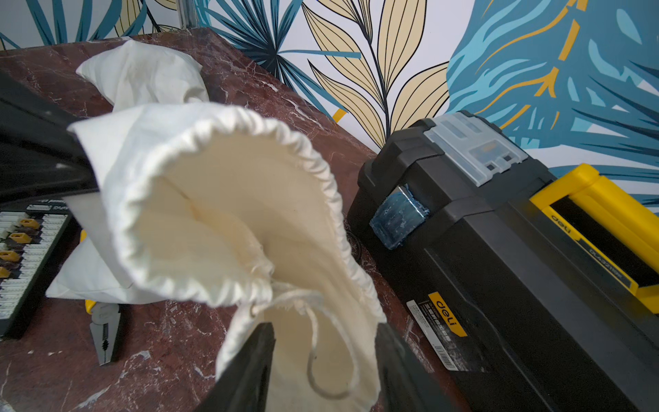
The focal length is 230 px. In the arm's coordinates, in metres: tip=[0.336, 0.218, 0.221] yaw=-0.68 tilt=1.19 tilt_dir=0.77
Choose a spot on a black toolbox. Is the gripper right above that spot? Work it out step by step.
Black toolbox: at (543, 338)
Where the gripper would land: (269, 383)
Gap right in the image ≈ 0.209 m
Gap up in the image ≈ 0.023 m
Image right, in the arm's axes = (cos(yaw), sin(yaw)) = (cos(-0.68), sin(-0.68)) = (0.778, -0.629)
Image up, in the arm's axes = (-sin(yaw), cos(yaw)) = (0.629, 0.778)
Move = gap right × image right + gap up × image up = 0.209 × (0.778, -0.629) + 0.023 × (0.629, 0.778) = (0.177, -0.114) m
Goal = tip + move = (0.336, 0.218) + (0.177, -0.114) = (0.513, 0.104) m
Distance to move = √(0.177² + (-0.114)²) = 0.211 m
Lined up (within 0.02 m)? 0.211 ≥ 0.02, so no
